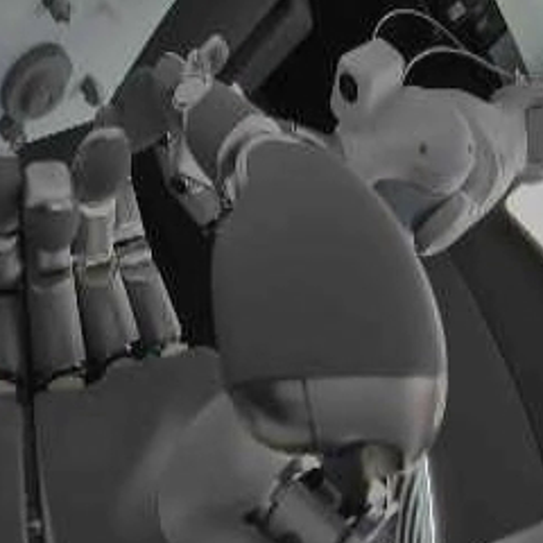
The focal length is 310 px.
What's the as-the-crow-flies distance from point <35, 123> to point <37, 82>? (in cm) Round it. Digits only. 7
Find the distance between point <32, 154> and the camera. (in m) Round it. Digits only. 0.24
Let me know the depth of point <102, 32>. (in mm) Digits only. 187
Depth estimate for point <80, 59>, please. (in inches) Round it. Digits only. 7
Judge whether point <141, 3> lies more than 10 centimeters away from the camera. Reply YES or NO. YES
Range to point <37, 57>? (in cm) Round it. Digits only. 13
